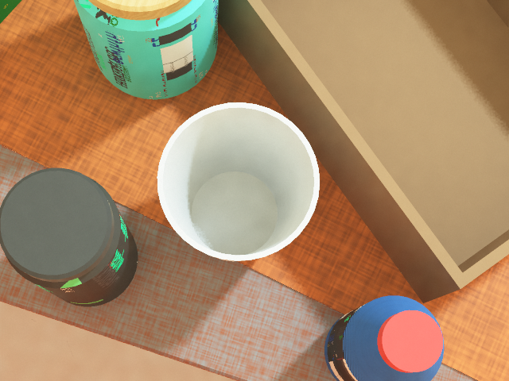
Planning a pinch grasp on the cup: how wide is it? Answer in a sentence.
The span of the cup from edge to edge is 88 mm.

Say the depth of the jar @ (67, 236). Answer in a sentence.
Judging by eye, the jar @ (67, 236) is 446 mm from the camera.

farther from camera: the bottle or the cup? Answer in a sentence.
In terms of distance to the camera, between the bottle and the cup the larger belongs to the cup.

